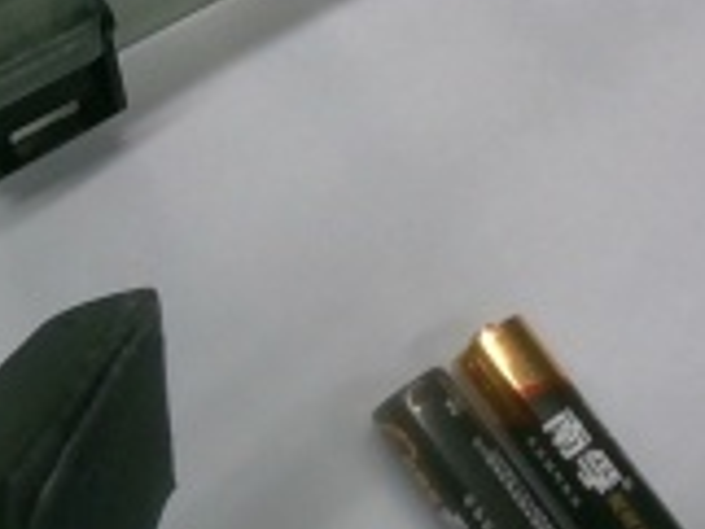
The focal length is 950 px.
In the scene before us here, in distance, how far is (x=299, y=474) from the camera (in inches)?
5.97

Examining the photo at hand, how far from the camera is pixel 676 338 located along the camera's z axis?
0.578ft

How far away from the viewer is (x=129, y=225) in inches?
6.45

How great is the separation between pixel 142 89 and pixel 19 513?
12.1cm

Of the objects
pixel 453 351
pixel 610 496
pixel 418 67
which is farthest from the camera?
pixel 418 67

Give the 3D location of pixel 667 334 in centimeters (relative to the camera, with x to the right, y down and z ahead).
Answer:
(5.9, 1.3, 17.7)

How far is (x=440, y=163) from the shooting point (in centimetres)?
18.2

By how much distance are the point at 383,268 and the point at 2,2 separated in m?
0.075

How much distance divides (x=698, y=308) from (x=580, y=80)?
53 mm

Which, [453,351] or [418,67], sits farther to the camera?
[418,67]

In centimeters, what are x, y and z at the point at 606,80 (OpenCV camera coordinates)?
(5.4, -3.9, 19.9)

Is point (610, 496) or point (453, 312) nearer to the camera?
point (610, 496)

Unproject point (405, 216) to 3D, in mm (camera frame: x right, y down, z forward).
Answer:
(10, -9, 175)

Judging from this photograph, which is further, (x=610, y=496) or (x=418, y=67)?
(x=418, y=67)

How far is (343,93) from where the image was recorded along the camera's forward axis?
0.184m

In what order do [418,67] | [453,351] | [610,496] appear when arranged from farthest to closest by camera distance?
[418,67]
[453,351]
[610,496]

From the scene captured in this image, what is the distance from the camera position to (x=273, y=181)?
0.173 meters

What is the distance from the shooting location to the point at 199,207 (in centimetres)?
16.8

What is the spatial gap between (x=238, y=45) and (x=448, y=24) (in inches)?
1.74

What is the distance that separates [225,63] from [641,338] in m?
0.094

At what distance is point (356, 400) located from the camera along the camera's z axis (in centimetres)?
15.9

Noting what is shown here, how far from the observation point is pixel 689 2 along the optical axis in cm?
21.4
